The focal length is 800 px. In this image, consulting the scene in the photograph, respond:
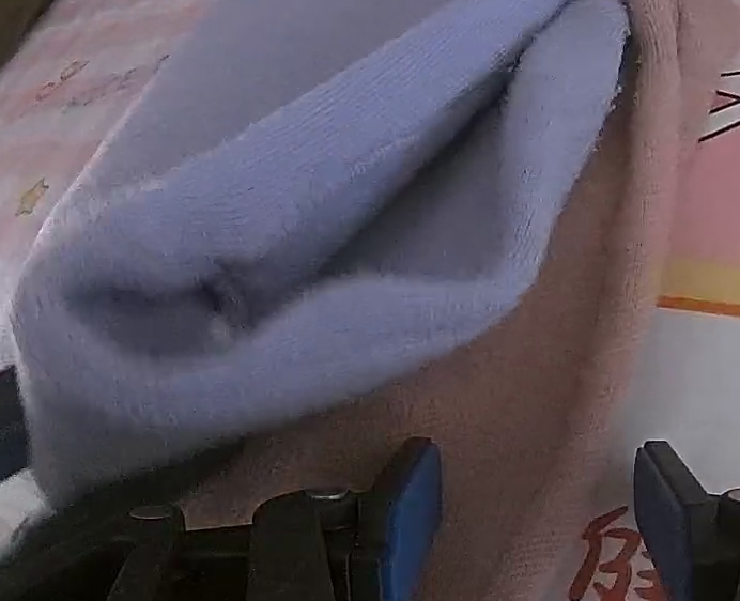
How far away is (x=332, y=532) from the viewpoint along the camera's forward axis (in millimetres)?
95

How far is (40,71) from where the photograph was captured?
21.18 inches

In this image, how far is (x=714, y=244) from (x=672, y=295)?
18 mm

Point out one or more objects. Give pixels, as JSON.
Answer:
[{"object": "dusty pink cloth", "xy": [589, 372]}]

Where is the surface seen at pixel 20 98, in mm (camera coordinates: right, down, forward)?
(-256, -138, 524)

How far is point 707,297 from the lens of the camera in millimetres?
177

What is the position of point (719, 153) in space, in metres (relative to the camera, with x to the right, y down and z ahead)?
(0.093, -0.040, 0.197)

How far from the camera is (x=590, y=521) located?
0.156 metres

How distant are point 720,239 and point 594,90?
0.049 metres

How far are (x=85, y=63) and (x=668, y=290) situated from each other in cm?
42.9

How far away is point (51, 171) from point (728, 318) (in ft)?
1.196

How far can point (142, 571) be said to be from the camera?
0.079 meters

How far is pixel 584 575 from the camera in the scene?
150 millimetres

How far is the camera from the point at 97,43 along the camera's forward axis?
1.631 feet

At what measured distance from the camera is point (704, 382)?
16.7 centimetres
